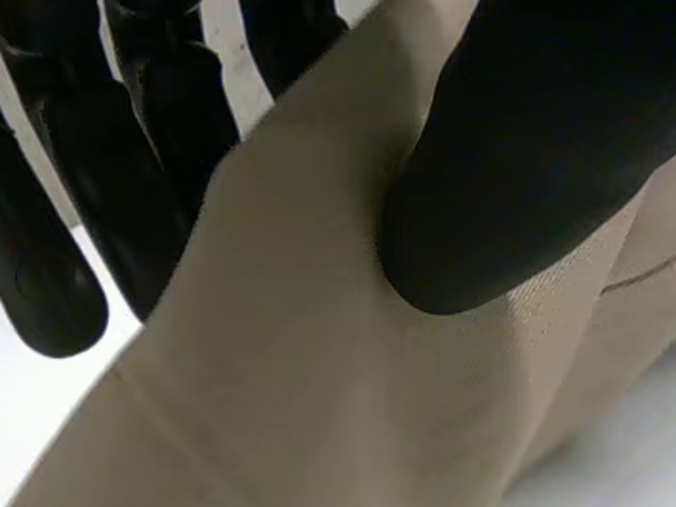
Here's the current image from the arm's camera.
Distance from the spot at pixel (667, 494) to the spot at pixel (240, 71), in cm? 59.2 cm
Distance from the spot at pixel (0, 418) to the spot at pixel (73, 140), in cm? 28.2 cm
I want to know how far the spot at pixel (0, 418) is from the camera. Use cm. 36.1 cm
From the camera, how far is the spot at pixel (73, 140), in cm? 13.1 cm
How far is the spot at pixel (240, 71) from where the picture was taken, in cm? 72.9 cm
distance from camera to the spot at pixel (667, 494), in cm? 22.4 cm
